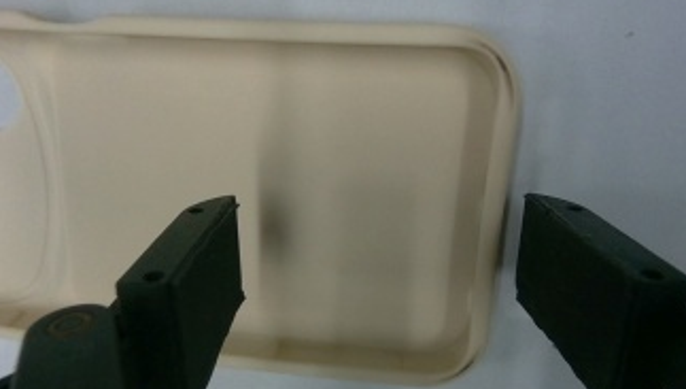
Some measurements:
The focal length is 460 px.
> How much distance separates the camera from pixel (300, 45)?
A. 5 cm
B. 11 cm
B
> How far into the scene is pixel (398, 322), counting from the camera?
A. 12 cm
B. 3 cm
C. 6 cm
A
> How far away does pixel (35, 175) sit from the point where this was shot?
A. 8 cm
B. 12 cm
B
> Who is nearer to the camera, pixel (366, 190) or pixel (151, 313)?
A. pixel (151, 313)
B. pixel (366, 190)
A
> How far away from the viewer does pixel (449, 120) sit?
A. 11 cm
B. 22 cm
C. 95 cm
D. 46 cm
A
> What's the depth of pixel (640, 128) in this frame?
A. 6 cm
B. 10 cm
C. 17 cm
B
